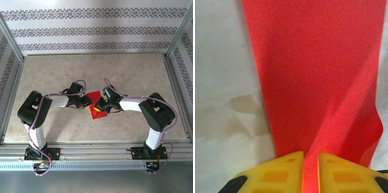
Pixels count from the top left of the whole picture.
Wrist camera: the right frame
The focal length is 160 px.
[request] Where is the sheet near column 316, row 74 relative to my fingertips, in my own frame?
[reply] The fingertips need to go 0 cm to the right, 5 cm up and 1 cm forward.
